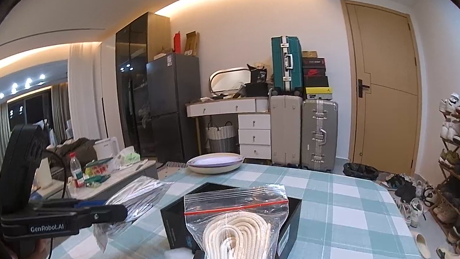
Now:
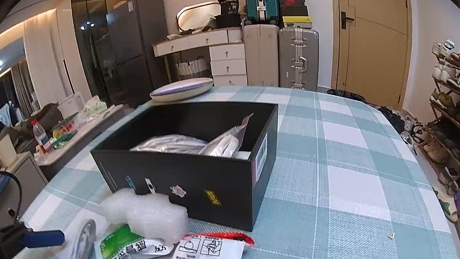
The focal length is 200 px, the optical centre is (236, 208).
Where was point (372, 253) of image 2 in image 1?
out of view
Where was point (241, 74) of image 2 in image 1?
[266, 144]
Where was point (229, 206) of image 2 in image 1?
out of view
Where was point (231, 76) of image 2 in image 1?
[257, 145]
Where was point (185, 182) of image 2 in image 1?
hidden
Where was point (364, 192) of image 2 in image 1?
out of view
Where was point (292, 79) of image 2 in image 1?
[312, 152]
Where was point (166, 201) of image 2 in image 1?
out of view
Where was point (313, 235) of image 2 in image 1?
out of view
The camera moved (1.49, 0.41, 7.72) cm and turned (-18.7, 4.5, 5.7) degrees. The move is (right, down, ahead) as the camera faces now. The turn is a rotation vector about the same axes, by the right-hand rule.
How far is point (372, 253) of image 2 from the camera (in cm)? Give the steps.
Same point in image 1: out of view, so can't triangulate
Estimated depth ≈ 14.5 cm
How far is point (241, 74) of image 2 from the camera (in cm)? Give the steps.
Same point in image 1: (266, 144)
Lens distortion: too large to triangulate
Estimated depth ≈ 156.7 cm
